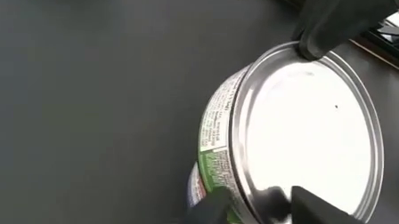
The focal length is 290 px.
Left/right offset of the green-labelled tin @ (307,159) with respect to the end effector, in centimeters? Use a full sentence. The left/right gap between the gripper fingers and the green-labelled tin @ (307,159) measures 2.3 cm right.
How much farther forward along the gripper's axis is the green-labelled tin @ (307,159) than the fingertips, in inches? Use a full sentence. Looking down the gripper's axis, the fingertips are behind the green-labelled tin @ (307,159) by 0.6 in.
